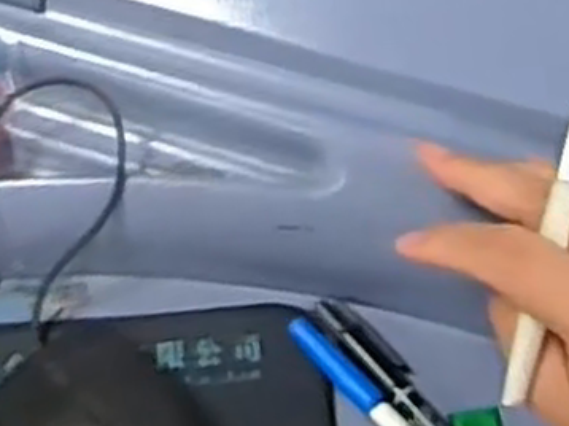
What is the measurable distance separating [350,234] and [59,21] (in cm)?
14.4

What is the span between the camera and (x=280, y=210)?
0.492m

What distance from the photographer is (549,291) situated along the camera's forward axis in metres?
0.403

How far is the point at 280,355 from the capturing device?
49.7 centimetres

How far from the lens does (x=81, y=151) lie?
500 mm

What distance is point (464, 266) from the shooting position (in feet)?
1.359

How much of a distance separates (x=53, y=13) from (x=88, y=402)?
0.516ft

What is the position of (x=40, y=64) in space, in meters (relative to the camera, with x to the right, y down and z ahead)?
(-0.097, -0.059, 0.502)

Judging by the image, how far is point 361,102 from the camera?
1.581ft

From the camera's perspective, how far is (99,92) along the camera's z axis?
19.62 inches

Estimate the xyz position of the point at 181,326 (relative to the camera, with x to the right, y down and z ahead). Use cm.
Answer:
(-4.2, 4.6, 51.0)

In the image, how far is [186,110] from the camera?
496mm

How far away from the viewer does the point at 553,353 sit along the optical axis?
417mm

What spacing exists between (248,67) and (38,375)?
5.67 inches

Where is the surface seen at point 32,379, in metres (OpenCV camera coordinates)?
(-0.096, 0.063, 0.476)
